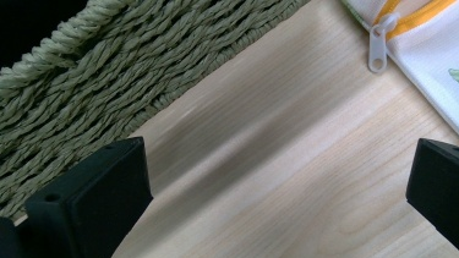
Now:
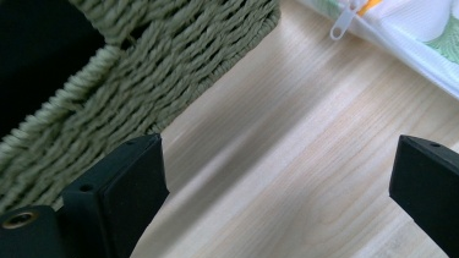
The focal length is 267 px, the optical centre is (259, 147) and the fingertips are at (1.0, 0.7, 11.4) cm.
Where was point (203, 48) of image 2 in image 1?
[230, 10]
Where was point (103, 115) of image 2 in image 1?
[101, 77]
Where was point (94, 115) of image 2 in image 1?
[90, 76]
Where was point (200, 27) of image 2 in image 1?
out of view
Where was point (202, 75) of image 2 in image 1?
[224, 43]
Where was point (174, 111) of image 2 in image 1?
[187, 83]
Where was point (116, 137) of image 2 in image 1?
[117, 105]
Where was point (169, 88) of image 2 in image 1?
[184, 54]
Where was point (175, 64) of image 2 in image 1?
[195, 25]
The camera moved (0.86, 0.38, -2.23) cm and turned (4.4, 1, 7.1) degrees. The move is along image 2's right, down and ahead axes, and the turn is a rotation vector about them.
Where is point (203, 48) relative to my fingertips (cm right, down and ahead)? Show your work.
Match in image 1: (230, 10)
Lens distortion: small
Without the rotation = (230, 10) rotated by (-4.4, -1, -7.1) degrees = (211, 39)
Disparity in y = 39 - 48 = -9 px, too small to triangulate
Estimated depth: about 14.3 cm
Right of the camera = (x - centre x) * depth / focal length = (203 - 259) * 14.3 / 267 = -3.0 cm
Down from the camera = (y - centre y) * depth / focal length = (48 - 147) * 14.3 / 267 = -5.3 cm
From the fingertips = (right, down, depth) - fingertips = (-3.0, -5.3, 14.3) - (1.0, 0.7, 11.4) = (-4.0, -6.0, 2.9) cm
Is that point where the fingertips would close? no
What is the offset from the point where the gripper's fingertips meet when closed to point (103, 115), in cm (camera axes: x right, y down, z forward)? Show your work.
Match in image 1: (101, 77)
Lens distortion: small
Without the rotation = (101, 77) rotated by (-4.4, -1, -7.1) degrees = (91, 118)
Disparity in x = 91 - 103 = -12 px
Pixels from centre = 91 - 259 = -168 px
Depth = (focal length * move right - pixels from centre * move ahead) / disparity = (267 * 0.86 - (-168) * (-2.23)) / (-12) = (229.62 - 374.64) / (-12) = -145.02 / (-12) = 12.1 cm
Right of the camera = (x - centre x) * depth / focal length = (103 - 259) * 12.1 / 267 = -7.1 cm
Down from the camera = (y - centre y) * depth / focal length = (115 - 147) * 12.1 / 267 = -1.5 cm
From the fingertips = (right, down, depth) - fingertips = (-7.1, -1.5, 12.1) - (1.0, 0.7, 11.4) = (-8.1, -2.2, 0.7) cm
Is that point where the fingertips would close? no
